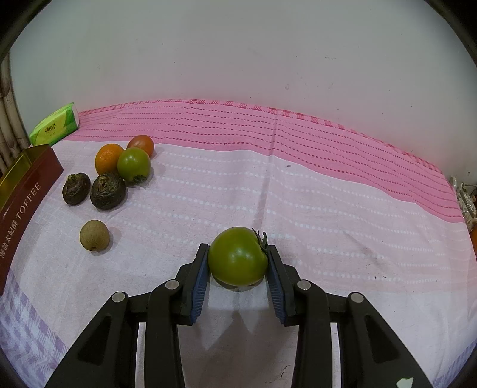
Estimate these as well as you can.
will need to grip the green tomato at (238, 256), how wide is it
3.3 centimetres wide.

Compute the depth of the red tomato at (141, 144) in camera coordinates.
It's roughly 17.5 centimetres from the lens.

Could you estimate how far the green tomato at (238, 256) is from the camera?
9.5 centimetres.

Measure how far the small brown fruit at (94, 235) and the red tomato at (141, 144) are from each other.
I'd say 11.2 centimetres.

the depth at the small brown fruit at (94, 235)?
The depth is 10.7 centimetres.

